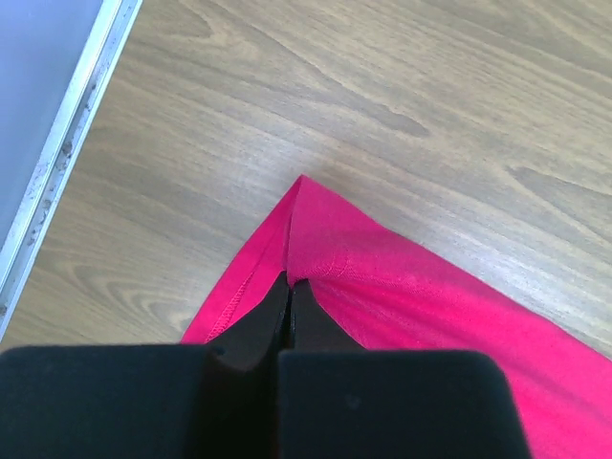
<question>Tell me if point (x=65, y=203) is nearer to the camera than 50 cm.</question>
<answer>yes</answer>
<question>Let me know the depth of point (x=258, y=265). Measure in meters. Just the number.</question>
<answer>0.223</answer>
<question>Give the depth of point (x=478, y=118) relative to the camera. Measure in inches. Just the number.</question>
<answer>8.3</answer>
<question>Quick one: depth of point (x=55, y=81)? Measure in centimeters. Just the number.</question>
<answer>22.6</answer>
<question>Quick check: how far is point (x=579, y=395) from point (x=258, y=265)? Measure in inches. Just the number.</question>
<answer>8.4</answer>
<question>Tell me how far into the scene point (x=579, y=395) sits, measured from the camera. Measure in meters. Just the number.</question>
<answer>0.229</answer>
